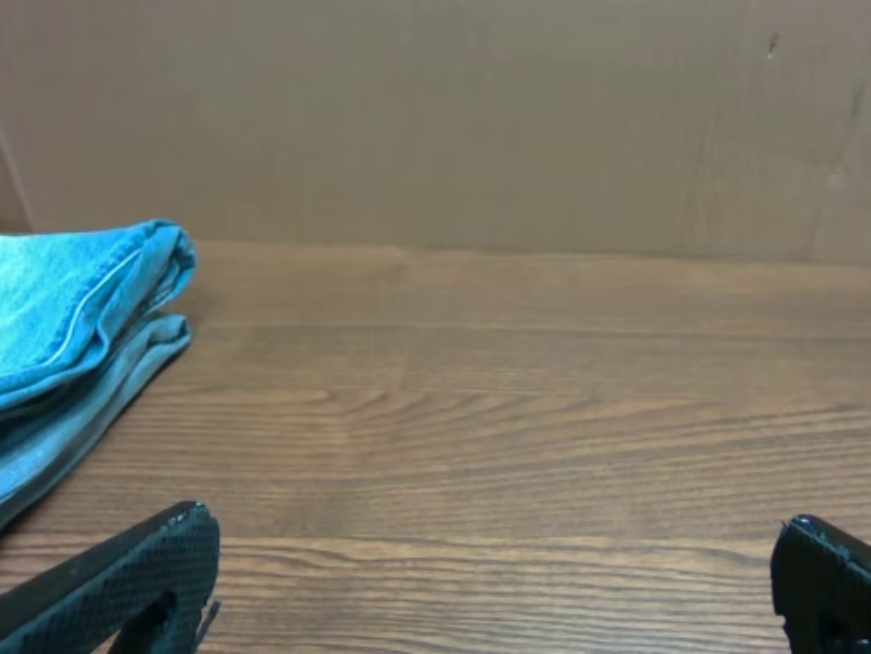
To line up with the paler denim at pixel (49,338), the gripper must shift left.
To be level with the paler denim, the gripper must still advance 0.207 m.
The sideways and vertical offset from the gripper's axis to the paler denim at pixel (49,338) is 0.242 m left and 0.070 m down.
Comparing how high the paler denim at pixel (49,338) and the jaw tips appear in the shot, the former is higher.
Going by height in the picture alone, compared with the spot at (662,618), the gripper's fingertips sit higher.
